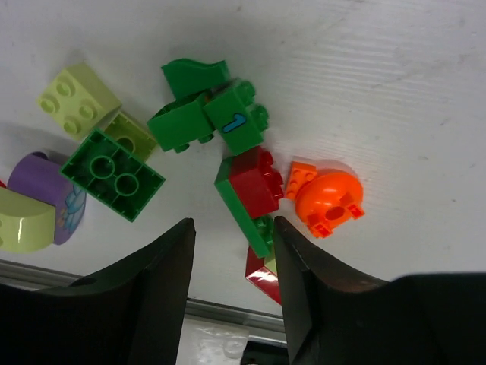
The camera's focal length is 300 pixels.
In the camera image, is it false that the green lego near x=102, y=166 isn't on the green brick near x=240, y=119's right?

no

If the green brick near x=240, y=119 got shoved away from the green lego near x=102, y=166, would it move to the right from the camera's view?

yes

